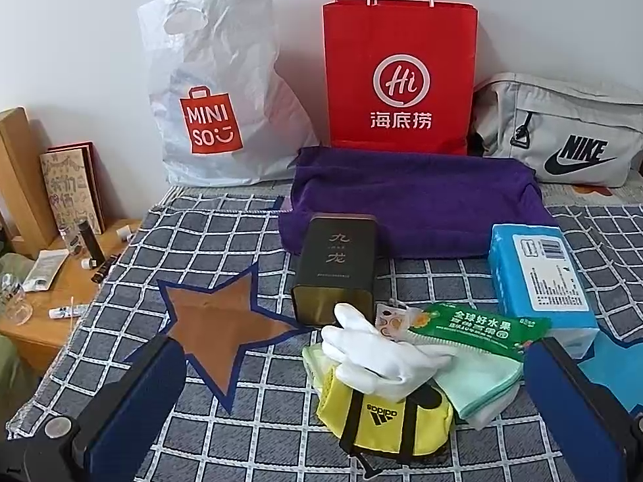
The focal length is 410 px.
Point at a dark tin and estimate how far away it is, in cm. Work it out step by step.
Pixel: (337, 271)
Endpoints: (293, 270), (375, 273)
Apparent size = sqrt((375 - 293)^2 + (273 - 270)^2) = 82 px
Real size ≈ 8.1 cm
Distance = focal length * real size / apparent size = 410 * 8.1 / 82 = 40.5 cm
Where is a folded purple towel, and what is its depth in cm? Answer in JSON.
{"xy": [416, 199], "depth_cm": 59.8}
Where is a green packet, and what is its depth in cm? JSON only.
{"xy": [478, 327], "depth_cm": 35.6}
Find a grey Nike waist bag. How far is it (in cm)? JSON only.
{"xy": [567, 137], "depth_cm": 59.9}
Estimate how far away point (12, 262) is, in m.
0.794
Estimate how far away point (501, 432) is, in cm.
31.0
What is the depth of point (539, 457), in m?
0.286
